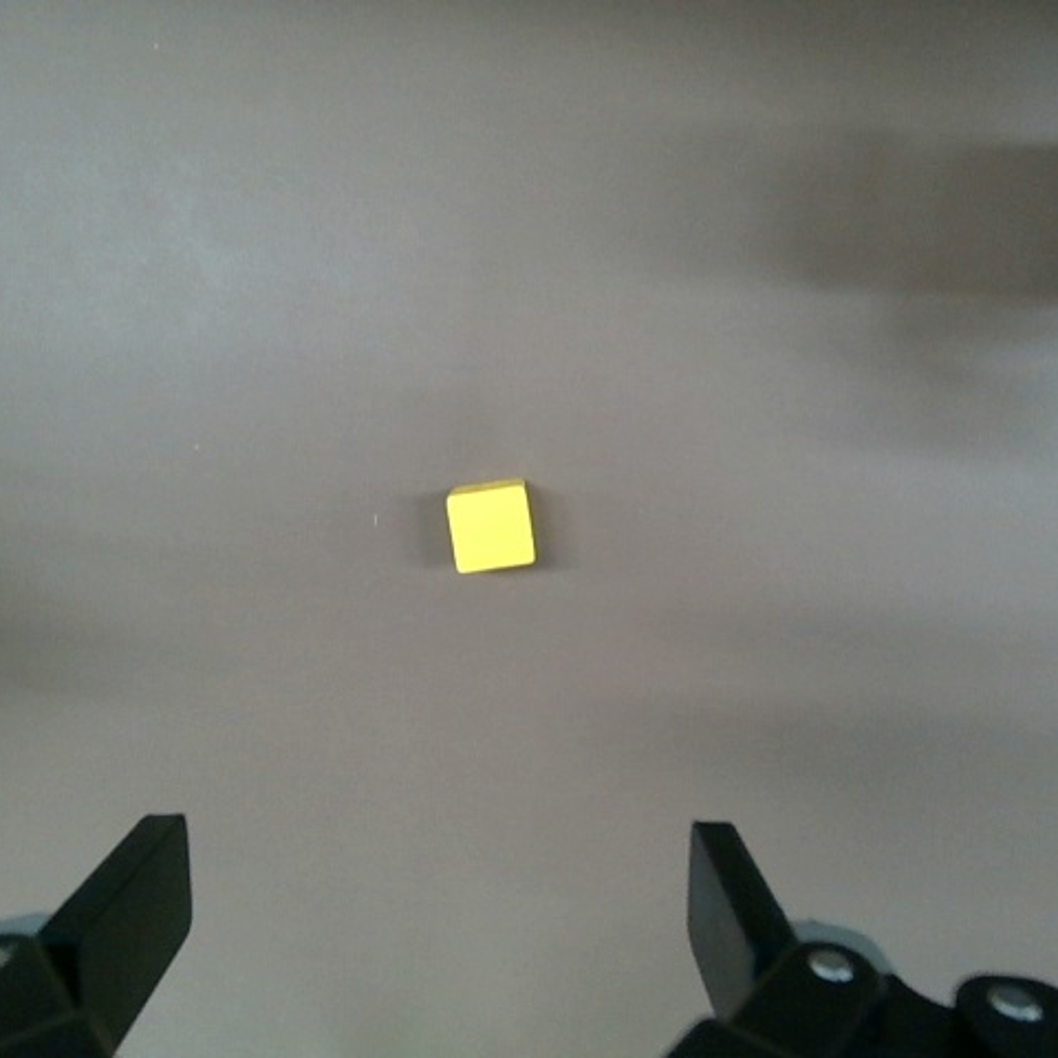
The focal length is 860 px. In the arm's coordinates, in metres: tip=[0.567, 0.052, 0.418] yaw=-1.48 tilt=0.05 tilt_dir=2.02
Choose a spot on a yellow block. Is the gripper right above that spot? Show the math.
Yellow block: at (490, 516)
Where the gripper would land: (506, 550)
Gap right in the image ≈ -0.010 m
Gap up in the image ≈ 0.021 m
Image right, in the arm's axes = (cos(yaw), sin(yaw)) = (cos(-1.48), sin(-1.48)) = (0.091, -0.996)
Image up, in the arm's axes = (-sin(yaw), cos(yaw)) = (0.996, 0.091)
Move = gap right * image right + gap up * image up = -0.010 * (0.091, -0.996) + 0.021 * (0.996, 0.091) = (0.020, 0.012) m
Target = tip + move = (0.567, 0.052) + (0.020, 0.012) = (0.587, 0.064) m
Length of the move = sqrt(0.020^2 + 0.012^2) = 0.023 m
Lined up (within 0.02 m)? 0.023 >= 0.02, so no
